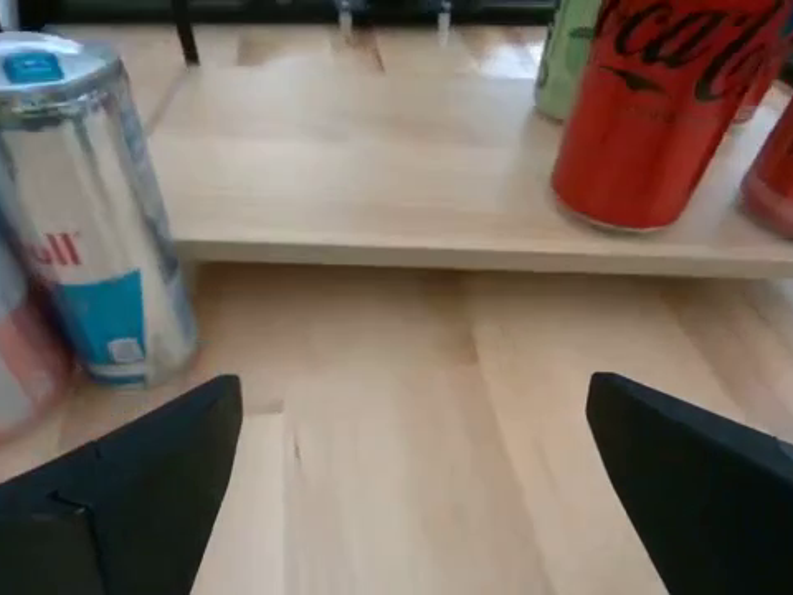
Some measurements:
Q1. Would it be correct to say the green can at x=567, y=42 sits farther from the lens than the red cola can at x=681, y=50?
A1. yes

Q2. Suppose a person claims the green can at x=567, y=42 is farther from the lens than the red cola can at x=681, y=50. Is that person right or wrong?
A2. right

